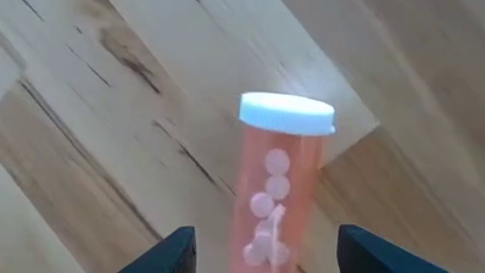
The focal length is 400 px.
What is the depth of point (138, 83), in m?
0.14
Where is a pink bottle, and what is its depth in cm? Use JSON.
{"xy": [289, 120], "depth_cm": 10.4}
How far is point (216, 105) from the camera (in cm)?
13.4
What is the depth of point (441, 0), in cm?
10.7
